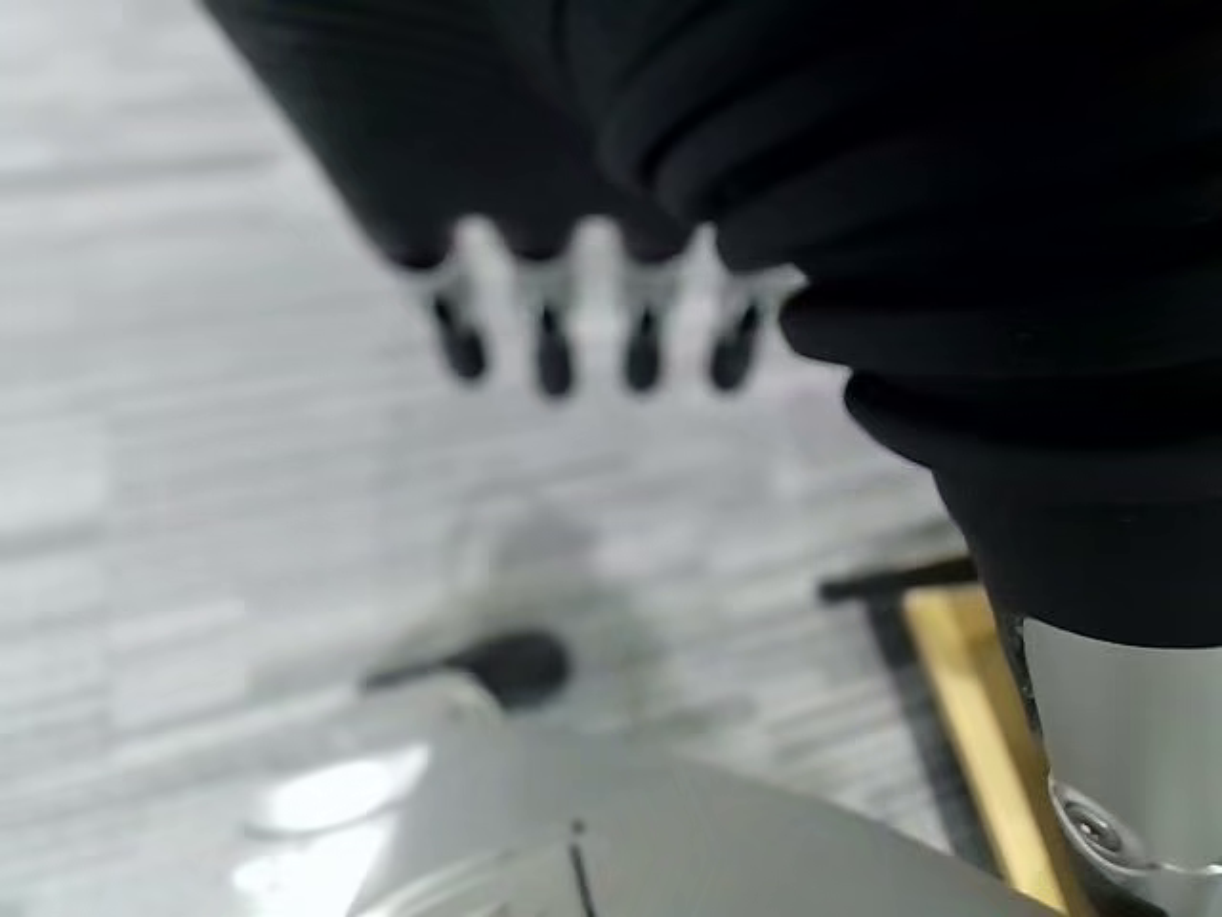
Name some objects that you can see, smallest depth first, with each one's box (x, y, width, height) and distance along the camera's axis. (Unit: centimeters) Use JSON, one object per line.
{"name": "black plastic part", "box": [433, 296, 56, 86], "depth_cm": 16.0}
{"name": "black plastic part", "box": [535, 308, 40, 91], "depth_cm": 17.4}
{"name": "black plastic part", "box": [624, 309, 39, 85], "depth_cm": 17.7}
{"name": "yellow wooden frame", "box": [903, 586, 189, 331], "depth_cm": 53.8}
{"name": "black plastic part", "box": [443, 630, 128, 81], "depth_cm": 55.7}
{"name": "black plastic part", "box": [817, 556, 161, 48], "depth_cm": 56.1}

